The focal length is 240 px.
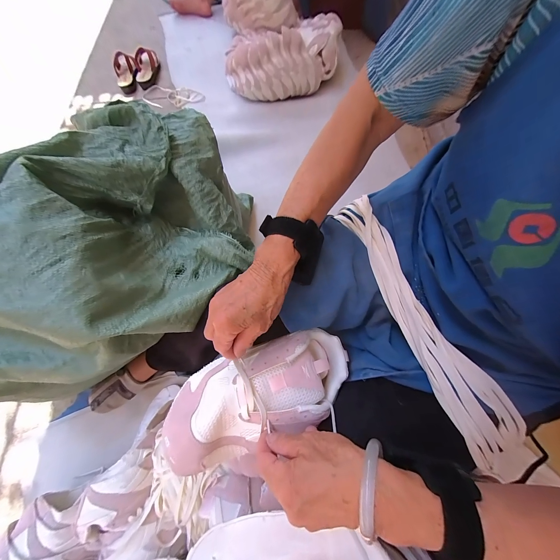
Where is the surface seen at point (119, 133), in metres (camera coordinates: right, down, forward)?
(-0.303, -0.276, 0.450)

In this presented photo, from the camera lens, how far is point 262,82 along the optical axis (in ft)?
3.111

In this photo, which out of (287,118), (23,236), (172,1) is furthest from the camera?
(172,1)

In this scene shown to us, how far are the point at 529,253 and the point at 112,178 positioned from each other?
0.541 m

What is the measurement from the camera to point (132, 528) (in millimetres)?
428

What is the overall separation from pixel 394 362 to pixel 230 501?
0.340 metres

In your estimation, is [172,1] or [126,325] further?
[172,1]

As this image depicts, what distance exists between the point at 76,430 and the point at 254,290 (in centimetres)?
72.1

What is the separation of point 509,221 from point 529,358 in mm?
177

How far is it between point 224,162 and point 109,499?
95.1cm

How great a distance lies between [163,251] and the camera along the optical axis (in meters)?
0.462

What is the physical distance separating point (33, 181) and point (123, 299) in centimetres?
18.8

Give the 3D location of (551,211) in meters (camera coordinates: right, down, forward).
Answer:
(0.194, -0.049, 0.170)

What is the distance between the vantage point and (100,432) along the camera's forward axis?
23.94 inches

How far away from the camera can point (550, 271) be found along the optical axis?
189 mm

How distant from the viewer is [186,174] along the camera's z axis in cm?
45.0

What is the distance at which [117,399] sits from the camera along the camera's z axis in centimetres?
52.8

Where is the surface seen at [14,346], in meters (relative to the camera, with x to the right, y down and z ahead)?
(-0.371, 0.093, 0.333)

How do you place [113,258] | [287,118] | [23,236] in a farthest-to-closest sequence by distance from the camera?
[287,118] → [113,258] → [23,236]

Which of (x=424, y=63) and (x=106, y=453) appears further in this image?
(x=106, y=453)

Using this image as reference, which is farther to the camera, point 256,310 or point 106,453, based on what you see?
point 106,453

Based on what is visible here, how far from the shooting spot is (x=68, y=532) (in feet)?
1.481

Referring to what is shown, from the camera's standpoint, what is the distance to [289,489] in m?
0.196
